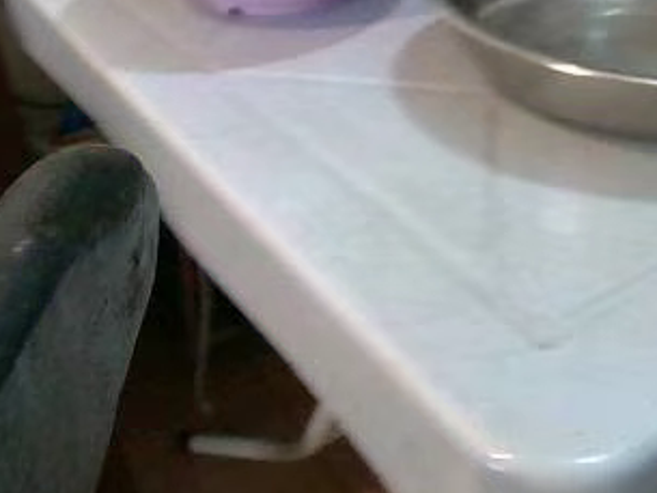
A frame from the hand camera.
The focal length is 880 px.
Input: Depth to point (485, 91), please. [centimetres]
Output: Around 28 centimetres
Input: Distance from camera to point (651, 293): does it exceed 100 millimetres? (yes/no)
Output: Yes
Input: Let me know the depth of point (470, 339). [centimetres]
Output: Around 19 centimetres
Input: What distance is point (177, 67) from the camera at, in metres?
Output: Around 0.33 metres
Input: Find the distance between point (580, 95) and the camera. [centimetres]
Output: Around 24 centimetres
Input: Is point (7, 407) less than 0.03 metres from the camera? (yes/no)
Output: No
